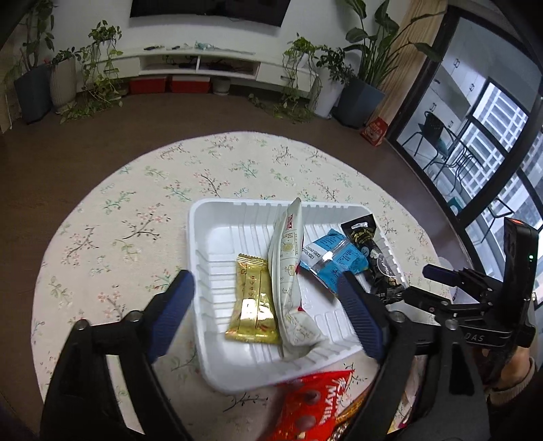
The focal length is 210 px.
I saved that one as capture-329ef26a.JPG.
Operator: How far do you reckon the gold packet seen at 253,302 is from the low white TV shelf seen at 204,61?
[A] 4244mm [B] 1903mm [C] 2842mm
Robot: B
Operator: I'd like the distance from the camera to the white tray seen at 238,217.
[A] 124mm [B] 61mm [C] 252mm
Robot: C
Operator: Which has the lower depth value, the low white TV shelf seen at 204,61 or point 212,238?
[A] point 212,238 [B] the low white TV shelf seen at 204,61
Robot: A
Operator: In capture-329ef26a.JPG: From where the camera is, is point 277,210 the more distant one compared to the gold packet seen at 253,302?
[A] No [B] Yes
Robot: B
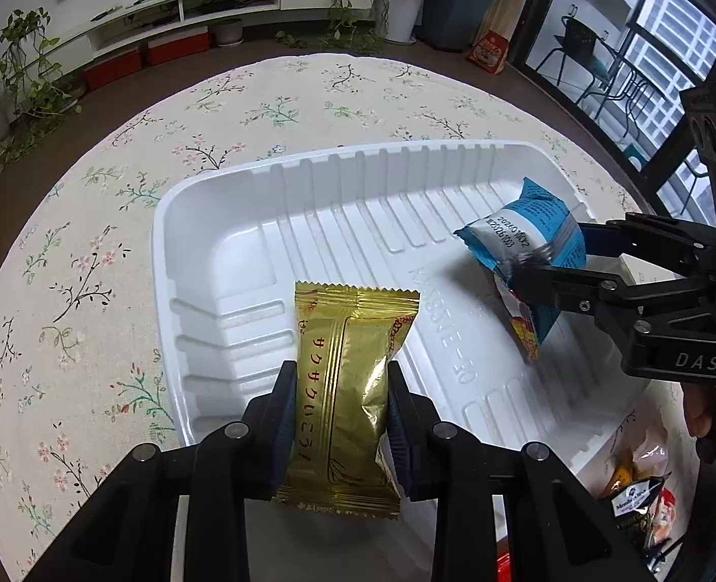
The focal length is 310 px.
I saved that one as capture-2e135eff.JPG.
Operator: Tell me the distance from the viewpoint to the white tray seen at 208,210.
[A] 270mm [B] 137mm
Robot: B
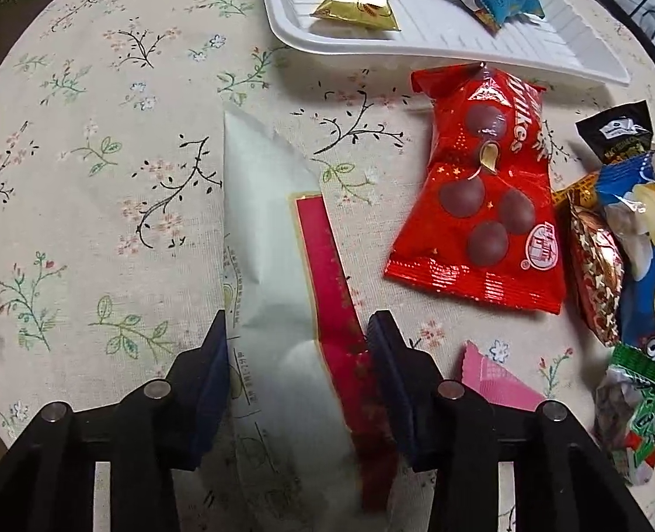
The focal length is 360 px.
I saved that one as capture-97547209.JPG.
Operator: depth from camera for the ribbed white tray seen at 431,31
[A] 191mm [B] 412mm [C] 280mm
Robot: A
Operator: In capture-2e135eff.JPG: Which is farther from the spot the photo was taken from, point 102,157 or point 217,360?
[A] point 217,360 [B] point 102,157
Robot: B
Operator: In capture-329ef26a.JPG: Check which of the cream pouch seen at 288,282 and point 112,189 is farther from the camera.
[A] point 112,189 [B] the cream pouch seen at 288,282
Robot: A
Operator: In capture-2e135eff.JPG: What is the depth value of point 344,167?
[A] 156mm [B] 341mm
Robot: A
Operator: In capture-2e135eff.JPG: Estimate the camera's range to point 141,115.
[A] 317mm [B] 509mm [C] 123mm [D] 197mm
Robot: D
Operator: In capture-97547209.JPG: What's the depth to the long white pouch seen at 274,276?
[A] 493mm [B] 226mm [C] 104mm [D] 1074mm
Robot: C
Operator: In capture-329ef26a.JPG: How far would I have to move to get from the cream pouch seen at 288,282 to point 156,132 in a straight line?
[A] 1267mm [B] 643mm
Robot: A
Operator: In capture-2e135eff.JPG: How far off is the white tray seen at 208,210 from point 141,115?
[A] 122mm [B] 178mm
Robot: B
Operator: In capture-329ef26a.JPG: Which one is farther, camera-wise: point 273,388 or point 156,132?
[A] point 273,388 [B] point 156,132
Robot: B
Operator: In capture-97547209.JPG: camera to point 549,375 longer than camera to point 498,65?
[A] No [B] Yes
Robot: A
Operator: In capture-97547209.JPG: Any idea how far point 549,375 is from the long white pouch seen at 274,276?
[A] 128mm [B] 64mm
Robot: A
